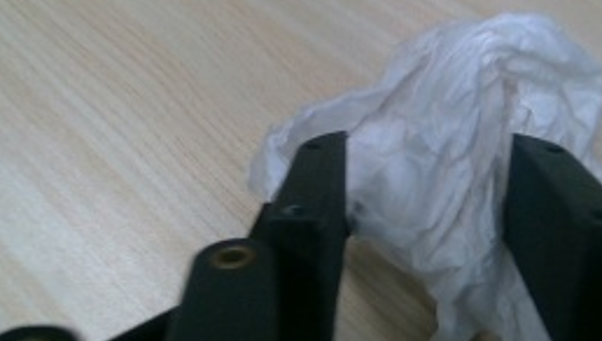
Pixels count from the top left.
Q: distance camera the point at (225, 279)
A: 2.6in.
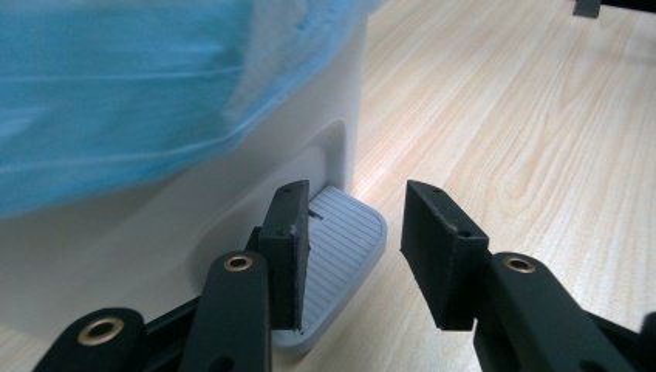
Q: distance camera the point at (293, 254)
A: 2.8in.
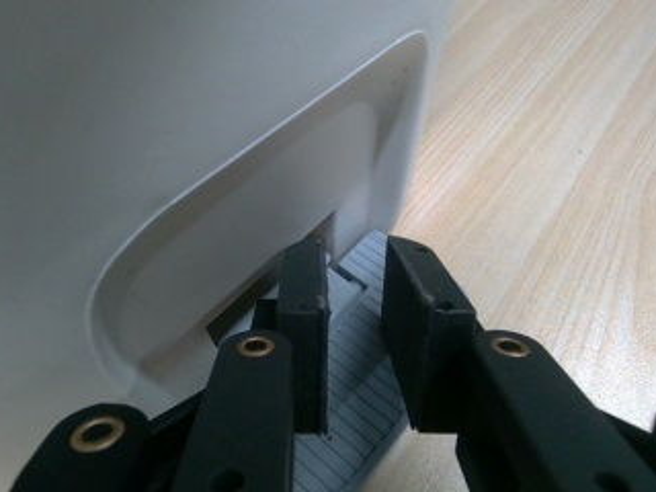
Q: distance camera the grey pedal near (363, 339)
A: 3.9in.
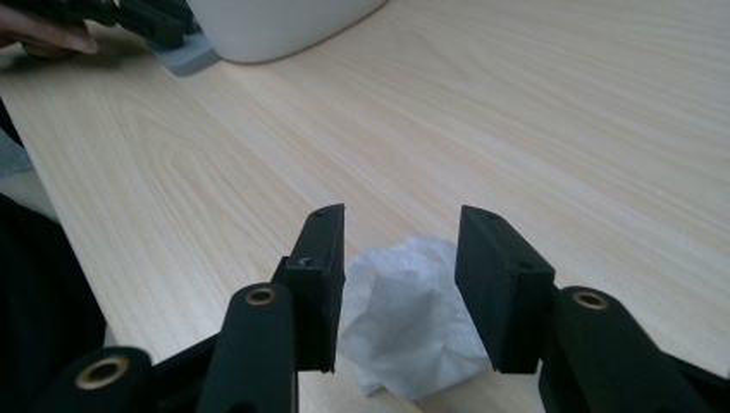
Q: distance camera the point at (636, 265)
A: 6.1in.
